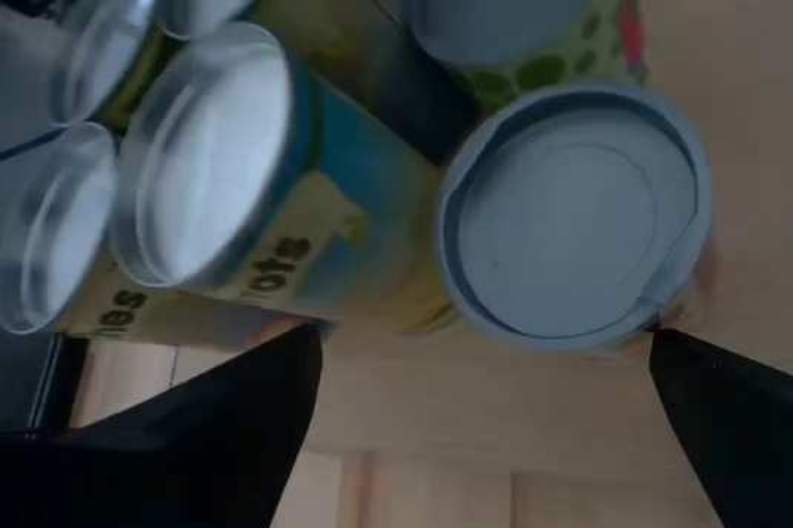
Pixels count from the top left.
Which direction along each gripper axis, and how far, to get the fingertips on the silvery lid seen at (57, 223)?
(a) right by 133 mm, up by 19 mm, forward by 47 mm
(b) left by 133 mm, up by 19 mm, forward by 47 mm
(b) left by 133 mm, up by 19 mm, forward by 47 mm
Give the fingertip-relative position of the silver-lidded can seen at (62, 289), gripper frame.
(a) right by 121 mm, up by 5 mm, forward by 27 mm
(b) left by 121 mm, up by 5 mm, forward by 27 mm
(b) left by 121 mm, up by 5 mm, forward by 27 mm
